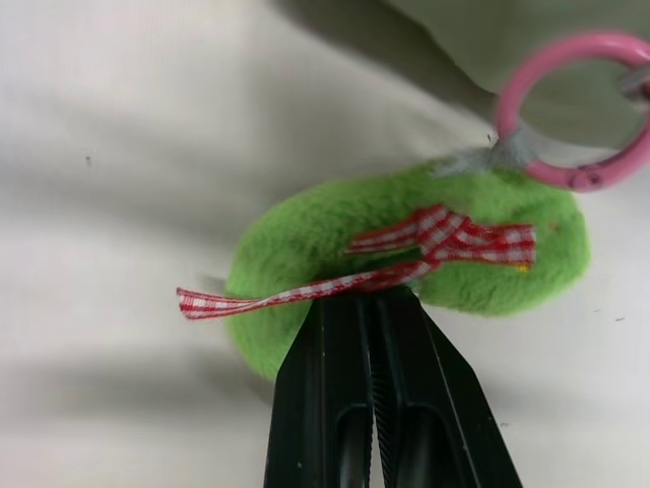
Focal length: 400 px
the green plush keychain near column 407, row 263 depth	0.084 m
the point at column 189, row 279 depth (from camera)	0.099 m
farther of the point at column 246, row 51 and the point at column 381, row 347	the point at column 246, row 51
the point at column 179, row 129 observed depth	0.103 m
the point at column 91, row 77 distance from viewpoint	0.096 m
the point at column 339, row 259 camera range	0.086 m
